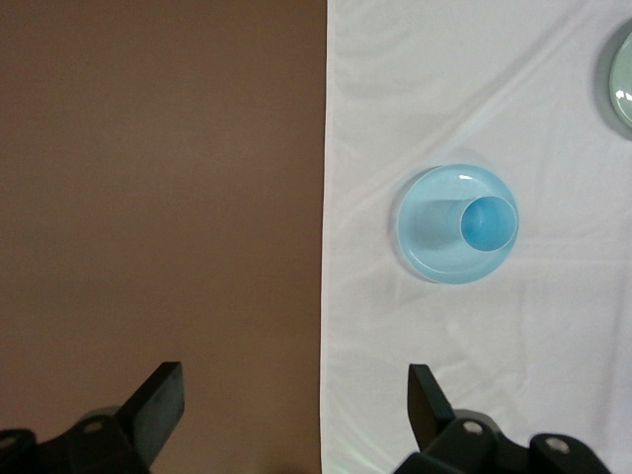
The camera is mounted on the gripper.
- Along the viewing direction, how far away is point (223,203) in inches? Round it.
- The camera is separated from point (223,203) by 24 in.
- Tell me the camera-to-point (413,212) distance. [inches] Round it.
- From the lens, point (413,212) is about 23 in away.
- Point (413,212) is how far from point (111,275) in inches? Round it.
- Taking depth into account, point (111,275) and point (413,212) are 20 in apart.
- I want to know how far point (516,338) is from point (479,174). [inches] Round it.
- In the real scene, point (516,338) and point (479,174) are separated by 11 in, point to point.
